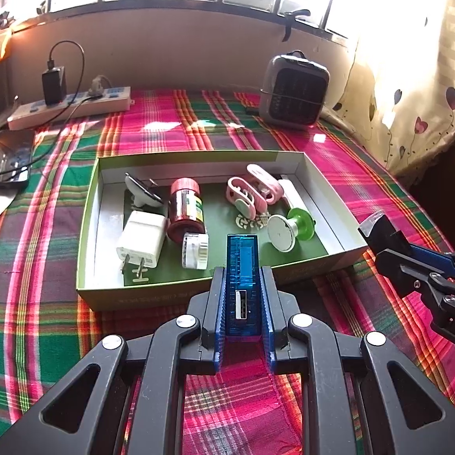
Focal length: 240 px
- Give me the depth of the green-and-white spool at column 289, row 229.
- 19.8 centimetres
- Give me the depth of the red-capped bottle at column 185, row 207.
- 19.1 centimetres
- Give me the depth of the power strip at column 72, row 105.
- 31.9 centimetres
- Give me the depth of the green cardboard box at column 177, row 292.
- 14.7 centimetres
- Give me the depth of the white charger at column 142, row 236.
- 17.5 centimetres
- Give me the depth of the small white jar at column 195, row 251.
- 17.1 centimetres
